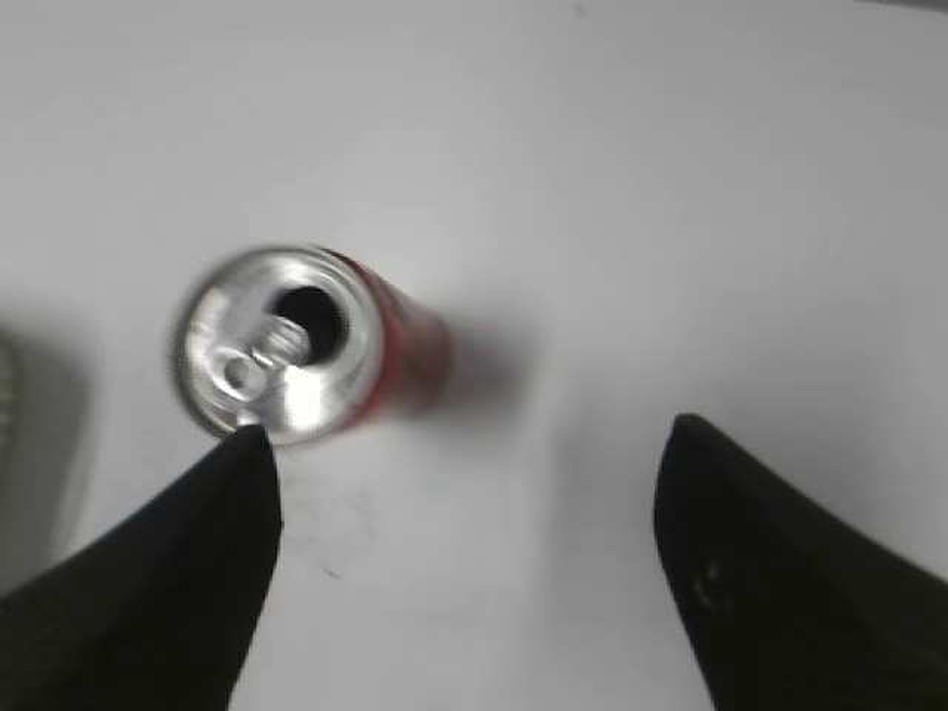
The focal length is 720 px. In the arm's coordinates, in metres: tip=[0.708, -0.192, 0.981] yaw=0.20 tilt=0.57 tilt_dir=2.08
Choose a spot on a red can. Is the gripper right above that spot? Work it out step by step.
Red can: at (304, 348)
Spot straight below the gripper: (548, 437)
Error right in the image: about -0.058 m
Error up in the image: about 0.029 m
Image right, in the arm's axes = (cos(yaw), sin(yaw)) = (cos(0.20), sin(0.20)) = (0.980, 0.199)
Image up, in the arm's axes = (-sin(yaw), cos(yaw)) = (-0.199, 0.980)
Move = error right * image right + error up * image up = -0.058 * (0.980, 0.199) + 0.029 * (-0.199, 0.980) = (-0.063, 0.017) m
Goal = tip + move = (0.708, -0.192) + (-0.063, 0.017) = (0.645, -0.175) m
Length of the move = sqrt((-0.063)^2 + 0.017^2) = 0.065 m
Lined up (within 0.02 m)? 0.065 >= 0.02, so no
